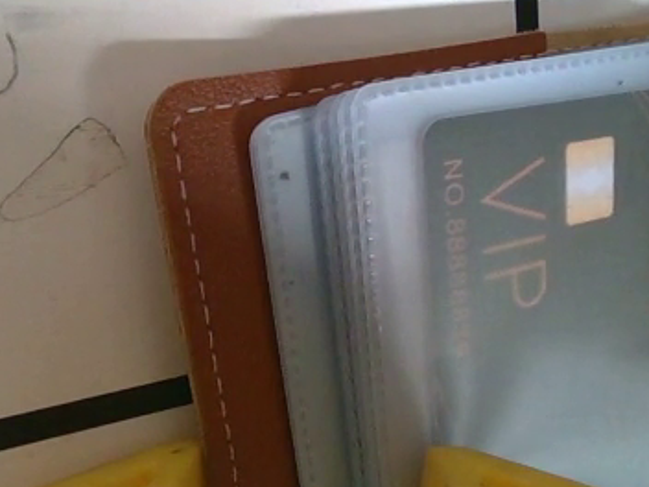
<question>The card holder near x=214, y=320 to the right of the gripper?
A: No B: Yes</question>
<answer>A</answer>
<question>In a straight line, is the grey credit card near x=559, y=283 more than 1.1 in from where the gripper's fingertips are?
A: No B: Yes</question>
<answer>B</answer>
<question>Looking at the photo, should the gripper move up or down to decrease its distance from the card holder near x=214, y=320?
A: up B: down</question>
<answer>A</answer>
